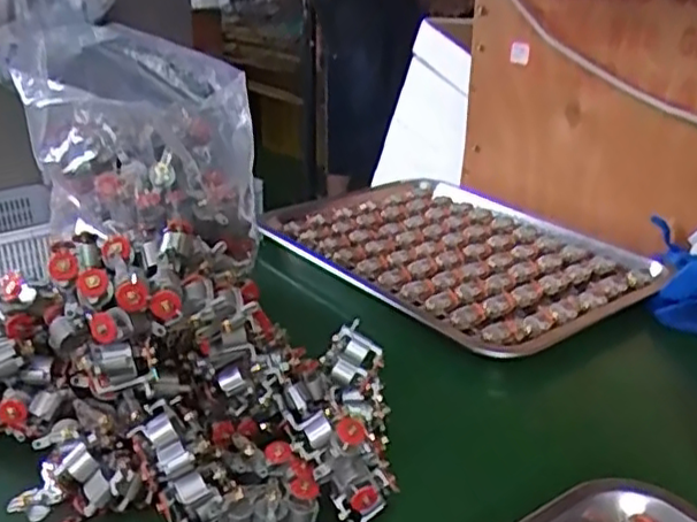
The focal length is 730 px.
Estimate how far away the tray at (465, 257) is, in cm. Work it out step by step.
Opposite edges: (262, 219), (668, 278)
Real size ≈ 40.1 cm
Size in pixels = √((668 - 262)² + (278 - 219)²) = 410 px
Depth = focal length × real size / size in pixels = 730 × 40.1 / 410 = 71.4 cm
